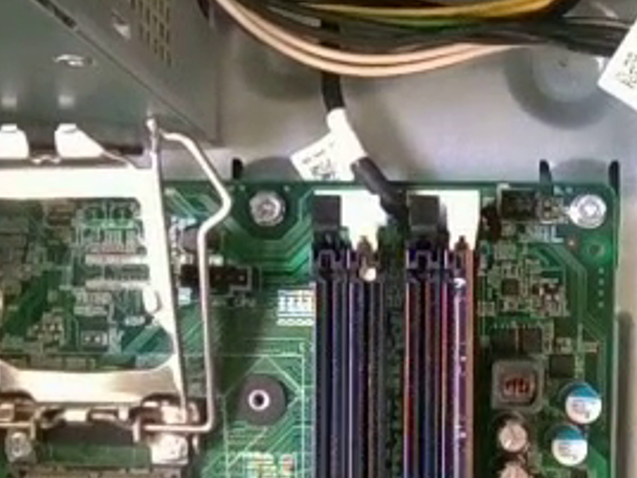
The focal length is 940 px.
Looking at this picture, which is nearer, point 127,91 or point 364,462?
point 127,91

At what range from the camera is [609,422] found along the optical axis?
0.672 feet

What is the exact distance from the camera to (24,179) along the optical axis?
20.0 cm

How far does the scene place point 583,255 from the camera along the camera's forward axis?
209mm

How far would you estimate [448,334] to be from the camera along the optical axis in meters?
0.204

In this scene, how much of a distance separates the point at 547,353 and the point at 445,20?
0.077m

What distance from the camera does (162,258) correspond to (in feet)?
0.642

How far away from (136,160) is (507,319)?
0.086m

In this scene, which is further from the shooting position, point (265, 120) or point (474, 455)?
point (265, 120)

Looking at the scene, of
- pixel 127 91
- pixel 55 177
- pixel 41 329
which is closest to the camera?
pixel 127 91

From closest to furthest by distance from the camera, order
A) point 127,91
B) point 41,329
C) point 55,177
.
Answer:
1. point 127,91
2. point 55,177
3. point 41,329

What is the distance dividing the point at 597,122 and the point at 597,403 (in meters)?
0.067

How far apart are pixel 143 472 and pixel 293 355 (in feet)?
0.142

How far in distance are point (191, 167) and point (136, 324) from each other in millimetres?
38

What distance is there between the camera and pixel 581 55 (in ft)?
0.734

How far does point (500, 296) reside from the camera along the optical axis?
209mm

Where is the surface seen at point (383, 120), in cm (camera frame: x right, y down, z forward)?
(1.6, -2.7, 22.5)

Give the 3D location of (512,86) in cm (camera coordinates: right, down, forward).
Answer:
(4.6, -3.5, 22.4)

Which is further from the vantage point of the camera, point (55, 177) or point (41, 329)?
point (41, 329)

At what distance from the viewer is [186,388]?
0.204 meters

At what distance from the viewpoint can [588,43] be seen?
20.9 cm

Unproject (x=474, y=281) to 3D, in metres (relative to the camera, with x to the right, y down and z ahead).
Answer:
(0.034, 0.010, 0.205)
